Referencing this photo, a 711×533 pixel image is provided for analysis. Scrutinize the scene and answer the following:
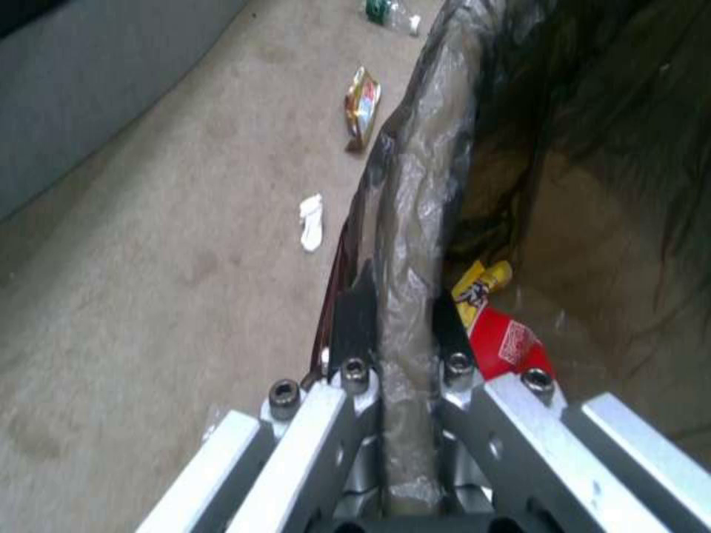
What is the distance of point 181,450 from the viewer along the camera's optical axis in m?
0.412

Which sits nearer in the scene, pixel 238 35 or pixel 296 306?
pixel 296 306

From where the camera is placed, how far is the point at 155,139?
2.206 ft

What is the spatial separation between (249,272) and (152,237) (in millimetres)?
153

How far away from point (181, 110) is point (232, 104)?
0.333ft

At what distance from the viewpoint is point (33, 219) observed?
1.775 ft

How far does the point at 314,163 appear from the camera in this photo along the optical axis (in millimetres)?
704

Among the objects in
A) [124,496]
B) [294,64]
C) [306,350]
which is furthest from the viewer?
[294,64]

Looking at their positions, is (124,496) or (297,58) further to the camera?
(297,58)

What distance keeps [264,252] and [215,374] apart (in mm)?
176

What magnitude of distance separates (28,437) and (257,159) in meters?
0.449

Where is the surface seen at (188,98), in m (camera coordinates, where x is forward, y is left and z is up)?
(0.750, 0.345, 0.268)

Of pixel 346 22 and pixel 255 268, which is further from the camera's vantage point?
pixel 346 22

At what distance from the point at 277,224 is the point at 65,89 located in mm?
357

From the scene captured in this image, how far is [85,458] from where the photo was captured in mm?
392

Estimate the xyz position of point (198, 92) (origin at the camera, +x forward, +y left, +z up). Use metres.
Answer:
(0.763, 0.329, 0.281)

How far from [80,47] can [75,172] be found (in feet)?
0.489

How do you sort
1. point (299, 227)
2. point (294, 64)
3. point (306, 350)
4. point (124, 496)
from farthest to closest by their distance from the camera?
point (294, 64)
point (299, 227)
point (306, 350)
point (124, 496)

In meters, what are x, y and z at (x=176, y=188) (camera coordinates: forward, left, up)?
(0.618, 0.304, 0.104)

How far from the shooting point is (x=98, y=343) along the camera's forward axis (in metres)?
0.458

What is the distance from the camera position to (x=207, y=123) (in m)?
0.716

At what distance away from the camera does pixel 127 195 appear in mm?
593

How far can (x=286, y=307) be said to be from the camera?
538 mm
